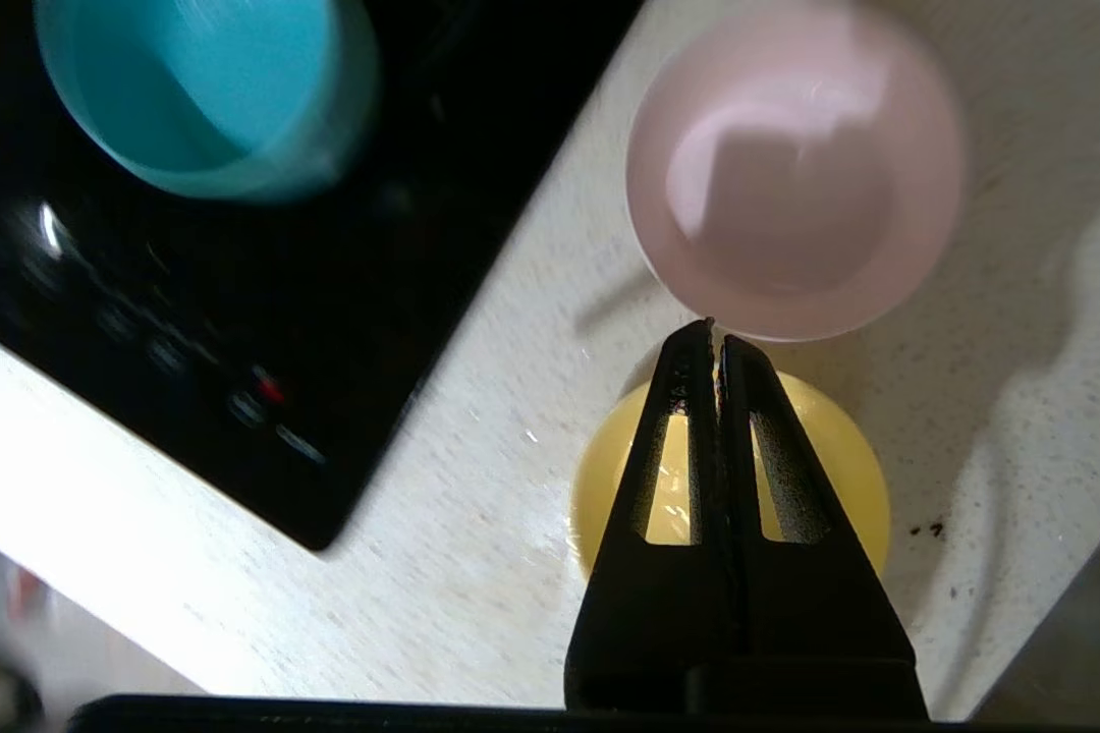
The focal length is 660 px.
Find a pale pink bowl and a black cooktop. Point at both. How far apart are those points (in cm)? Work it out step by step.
Pale pink bowl: pixel (793, 184), depth ~ 28.2 cm
Black cooktop: pixel (241, 324), depth ~ 30.7 cm
Difference in the image plane ~ 25.8 cm
Depth difference = 30.7 - 28.2 = 2.5 cm
Total distance = sqrt(difference in the image plane**2 + depth difference**2) = sqrt(25.8**2 + 2.5**2) = 25.9 cm
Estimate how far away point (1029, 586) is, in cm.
29.0
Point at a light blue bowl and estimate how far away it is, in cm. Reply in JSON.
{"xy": [215, 88], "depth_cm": 28.3}
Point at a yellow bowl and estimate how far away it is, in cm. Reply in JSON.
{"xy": [843, 451], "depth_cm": 25.2}
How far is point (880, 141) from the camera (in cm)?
27.9
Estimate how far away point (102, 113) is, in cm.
24.8
